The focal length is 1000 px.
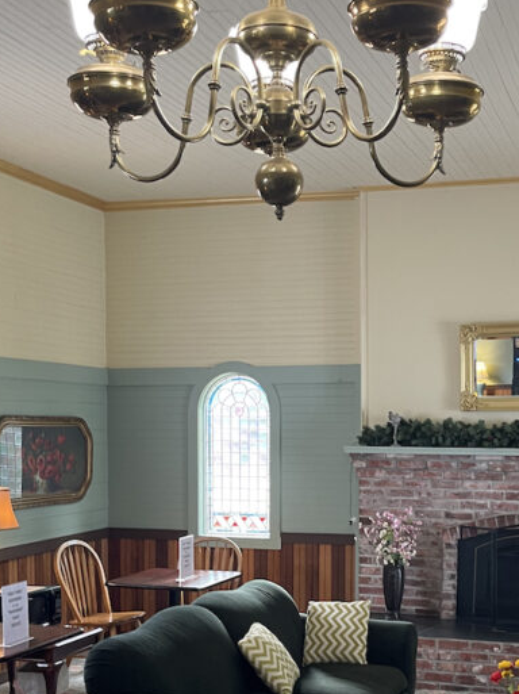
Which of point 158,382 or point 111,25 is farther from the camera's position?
point 158,382

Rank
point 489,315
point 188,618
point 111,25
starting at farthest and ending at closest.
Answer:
point 489,315
point 188,618
point 111,25

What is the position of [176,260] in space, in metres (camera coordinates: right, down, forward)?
(-0.70, -0.72, 8.84)

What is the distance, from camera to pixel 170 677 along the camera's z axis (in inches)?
170

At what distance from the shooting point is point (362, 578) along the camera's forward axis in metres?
7.83

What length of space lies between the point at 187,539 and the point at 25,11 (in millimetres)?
3722

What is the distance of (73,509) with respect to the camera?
833 cm

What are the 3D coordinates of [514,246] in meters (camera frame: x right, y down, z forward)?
(1.98, -0.77, 7.79)

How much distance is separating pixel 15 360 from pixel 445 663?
12.7 ft

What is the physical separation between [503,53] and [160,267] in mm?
4320

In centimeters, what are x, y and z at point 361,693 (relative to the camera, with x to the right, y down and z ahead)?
(52, 179, 500)

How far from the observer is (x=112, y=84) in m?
2.79

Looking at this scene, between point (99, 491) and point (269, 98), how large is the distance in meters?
6.34

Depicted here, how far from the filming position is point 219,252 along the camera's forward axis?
8733 millimetres

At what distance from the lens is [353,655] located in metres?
5.56

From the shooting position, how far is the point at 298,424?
8400mm

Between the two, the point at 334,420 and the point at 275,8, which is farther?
the point at 334,420

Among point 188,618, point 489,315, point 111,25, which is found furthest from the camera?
point 489,315

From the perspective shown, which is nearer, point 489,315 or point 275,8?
point 275,8

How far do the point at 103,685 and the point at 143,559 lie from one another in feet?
15.1

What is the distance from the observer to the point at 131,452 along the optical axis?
8.87 metres

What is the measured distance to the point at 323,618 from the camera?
569cm

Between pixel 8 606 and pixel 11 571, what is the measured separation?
7.71ft
